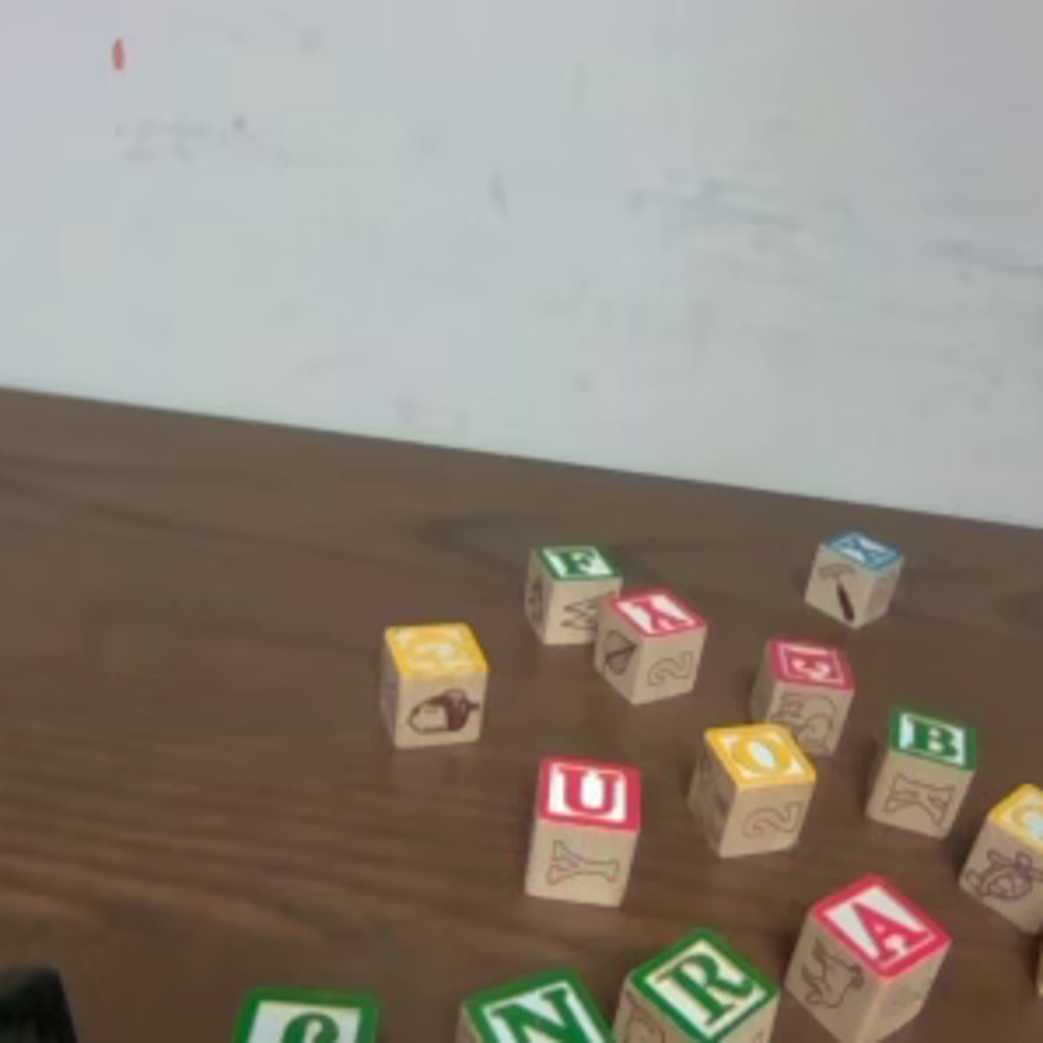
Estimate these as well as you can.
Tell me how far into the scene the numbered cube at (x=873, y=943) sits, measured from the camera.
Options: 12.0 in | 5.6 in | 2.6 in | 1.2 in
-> 12.0 in
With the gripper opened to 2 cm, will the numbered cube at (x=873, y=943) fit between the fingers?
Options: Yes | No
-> No
